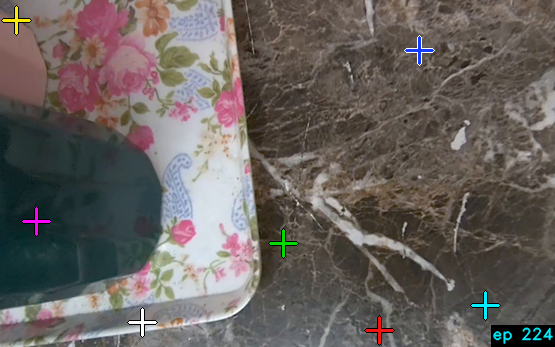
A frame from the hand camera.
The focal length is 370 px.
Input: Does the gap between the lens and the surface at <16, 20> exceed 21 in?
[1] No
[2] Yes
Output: [1]
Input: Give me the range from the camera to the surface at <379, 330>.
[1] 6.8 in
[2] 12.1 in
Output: [1]
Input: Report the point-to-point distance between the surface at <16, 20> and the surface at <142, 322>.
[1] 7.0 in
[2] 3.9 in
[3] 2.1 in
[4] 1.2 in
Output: [1]
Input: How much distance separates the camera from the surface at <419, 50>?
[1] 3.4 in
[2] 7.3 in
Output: [2]
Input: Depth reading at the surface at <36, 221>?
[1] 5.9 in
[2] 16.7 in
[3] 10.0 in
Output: [1]
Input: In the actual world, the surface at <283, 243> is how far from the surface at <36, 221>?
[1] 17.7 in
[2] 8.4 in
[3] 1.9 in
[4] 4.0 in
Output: [4]
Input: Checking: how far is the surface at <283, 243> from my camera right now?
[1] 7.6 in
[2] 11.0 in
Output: [1]
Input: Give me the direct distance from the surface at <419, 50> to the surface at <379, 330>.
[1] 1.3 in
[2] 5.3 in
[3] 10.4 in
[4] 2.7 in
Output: [2]
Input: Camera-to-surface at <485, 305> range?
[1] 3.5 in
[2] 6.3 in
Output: [2]
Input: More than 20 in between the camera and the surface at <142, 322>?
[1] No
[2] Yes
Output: [1]
